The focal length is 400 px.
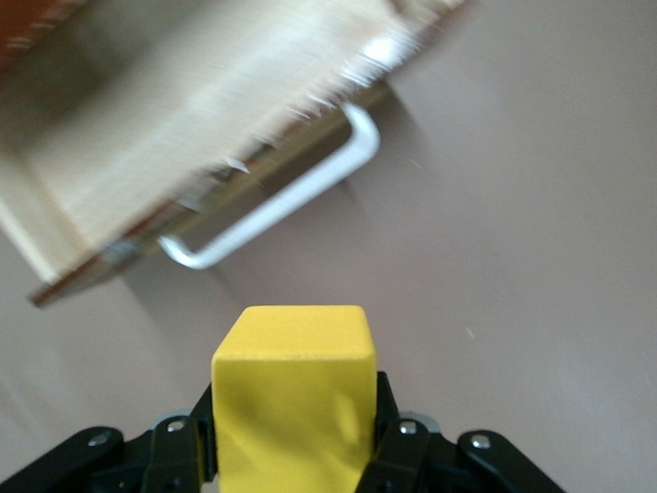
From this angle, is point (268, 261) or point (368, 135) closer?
point (368, 135)

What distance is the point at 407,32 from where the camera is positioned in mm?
215

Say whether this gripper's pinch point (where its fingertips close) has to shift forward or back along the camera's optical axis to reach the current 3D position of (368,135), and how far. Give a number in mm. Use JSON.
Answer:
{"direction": "forward", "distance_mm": 93}

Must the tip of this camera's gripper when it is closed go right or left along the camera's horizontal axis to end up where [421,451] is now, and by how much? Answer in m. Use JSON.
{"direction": "right", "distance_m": 0.034}

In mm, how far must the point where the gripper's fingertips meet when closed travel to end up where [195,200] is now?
143

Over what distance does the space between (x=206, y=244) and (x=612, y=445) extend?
1.618ft

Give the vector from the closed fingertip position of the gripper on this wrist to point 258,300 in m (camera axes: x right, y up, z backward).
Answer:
(-0.070, 0.002, -0.278)

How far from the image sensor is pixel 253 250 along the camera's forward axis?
1.433 feet

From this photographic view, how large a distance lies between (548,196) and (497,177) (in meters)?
0.056

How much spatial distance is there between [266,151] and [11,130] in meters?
0.228

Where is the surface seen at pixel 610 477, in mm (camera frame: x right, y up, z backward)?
(305, -250, -431)

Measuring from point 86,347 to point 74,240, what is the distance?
0.209 meters

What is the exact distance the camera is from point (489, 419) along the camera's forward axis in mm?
435

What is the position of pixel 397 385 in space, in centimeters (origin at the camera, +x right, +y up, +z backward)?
(7.4, -15.3, -44.0)

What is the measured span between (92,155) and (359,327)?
28.2 cm

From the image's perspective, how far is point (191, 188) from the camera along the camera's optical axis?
0.237 metres

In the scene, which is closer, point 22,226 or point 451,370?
point 22,226

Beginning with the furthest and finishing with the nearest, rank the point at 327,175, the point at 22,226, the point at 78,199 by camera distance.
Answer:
the point at 78,199
the point at 22,226
the point at 327,175

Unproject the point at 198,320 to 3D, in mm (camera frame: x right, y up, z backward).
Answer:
(-150, -83, -450)

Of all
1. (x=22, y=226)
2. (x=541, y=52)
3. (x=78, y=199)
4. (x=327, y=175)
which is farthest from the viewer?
(x=541, y=52)

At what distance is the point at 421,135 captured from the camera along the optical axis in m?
0.411

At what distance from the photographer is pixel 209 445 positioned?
12.6cm

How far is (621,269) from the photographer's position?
40.8 centimetres

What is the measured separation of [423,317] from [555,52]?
0.983 ft

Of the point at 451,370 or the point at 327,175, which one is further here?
the point at 451,370

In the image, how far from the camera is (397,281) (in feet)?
1.404

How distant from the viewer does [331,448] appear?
120 millimetres
